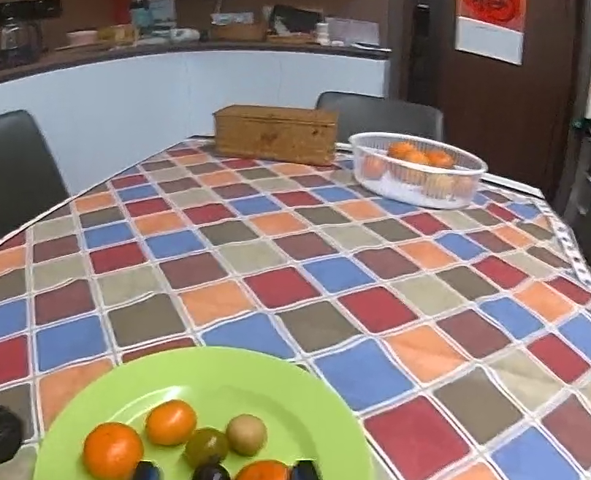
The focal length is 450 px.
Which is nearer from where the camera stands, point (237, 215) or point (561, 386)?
point (561, 386)

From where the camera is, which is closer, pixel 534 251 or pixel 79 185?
pixel 534 251

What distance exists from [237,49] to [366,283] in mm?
1669

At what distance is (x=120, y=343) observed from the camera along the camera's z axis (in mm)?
373

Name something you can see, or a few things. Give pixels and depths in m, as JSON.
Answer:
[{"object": "wicker box", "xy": [276, 133], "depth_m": 0.915}, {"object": "green fruit", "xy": [206, 444], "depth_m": 0.253}]

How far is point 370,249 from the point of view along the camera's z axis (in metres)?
0.581

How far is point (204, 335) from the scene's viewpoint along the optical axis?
39.3cm

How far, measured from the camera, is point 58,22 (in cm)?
162.4

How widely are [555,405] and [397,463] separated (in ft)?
0.597

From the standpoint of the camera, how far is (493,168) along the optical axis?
86.96 inches

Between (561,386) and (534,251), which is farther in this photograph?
(534,251)

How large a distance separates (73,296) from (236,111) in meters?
0.620

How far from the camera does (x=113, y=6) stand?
196.1 centimetres

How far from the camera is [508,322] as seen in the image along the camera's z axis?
1.499 ft

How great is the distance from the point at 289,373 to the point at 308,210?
38.9 centimetres

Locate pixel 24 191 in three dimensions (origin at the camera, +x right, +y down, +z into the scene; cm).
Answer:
(-68.1, -16.2, 101.4)

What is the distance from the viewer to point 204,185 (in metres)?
0.778

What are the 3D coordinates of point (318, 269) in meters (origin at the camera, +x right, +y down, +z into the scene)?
(0.027, 0.034, 0.518)
